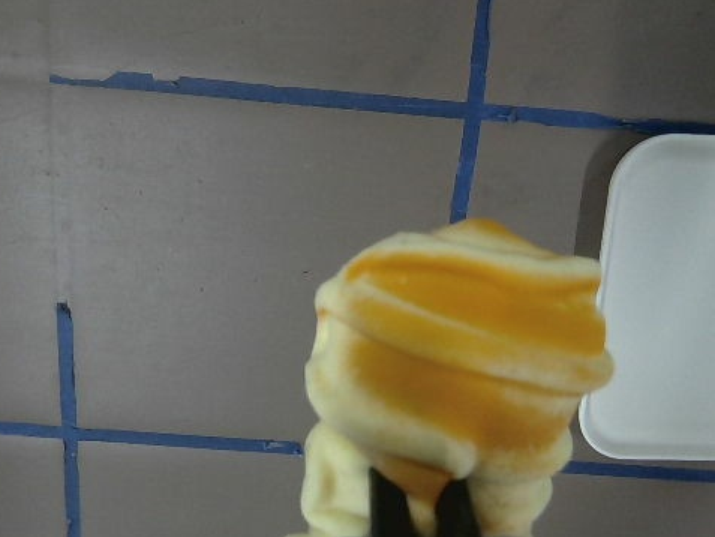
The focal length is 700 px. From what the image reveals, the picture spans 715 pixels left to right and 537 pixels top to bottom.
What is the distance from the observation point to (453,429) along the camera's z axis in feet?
0.487

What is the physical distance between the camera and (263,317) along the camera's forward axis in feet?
1.453

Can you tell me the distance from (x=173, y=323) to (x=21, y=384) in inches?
4.33

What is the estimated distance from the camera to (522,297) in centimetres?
15.4

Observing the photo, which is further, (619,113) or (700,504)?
(700,504)

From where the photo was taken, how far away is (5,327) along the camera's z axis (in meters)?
0.443

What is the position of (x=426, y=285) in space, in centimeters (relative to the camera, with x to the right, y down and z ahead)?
(1.5, 0.4, 15.4)

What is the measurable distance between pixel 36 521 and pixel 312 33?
0.378m

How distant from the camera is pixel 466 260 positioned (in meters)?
0.155

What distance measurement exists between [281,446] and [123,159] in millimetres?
211

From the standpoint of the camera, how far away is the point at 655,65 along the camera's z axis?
397 millimetres

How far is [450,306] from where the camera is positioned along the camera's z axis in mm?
152

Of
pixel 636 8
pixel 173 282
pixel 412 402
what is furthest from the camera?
pixel 173 282

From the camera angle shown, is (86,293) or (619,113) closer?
(619,113)

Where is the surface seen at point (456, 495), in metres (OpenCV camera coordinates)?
(0.020, 0.046, 0.142)

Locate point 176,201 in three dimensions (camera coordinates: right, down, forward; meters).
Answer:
(-0.109, -0.040, 0.419)

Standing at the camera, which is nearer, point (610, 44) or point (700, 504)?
point (610, 44)

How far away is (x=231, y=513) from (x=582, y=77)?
1.199 feet

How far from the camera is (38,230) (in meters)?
0.423

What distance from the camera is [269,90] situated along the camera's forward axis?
15.72 inches

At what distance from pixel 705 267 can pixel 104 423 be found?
1.309 feet

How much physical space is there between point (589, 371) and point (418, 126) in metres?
0.277

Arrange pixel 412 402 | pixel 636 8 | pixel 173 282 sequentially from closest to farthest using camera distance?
pixel 412 402
pixel 636 8
pixel 173 282
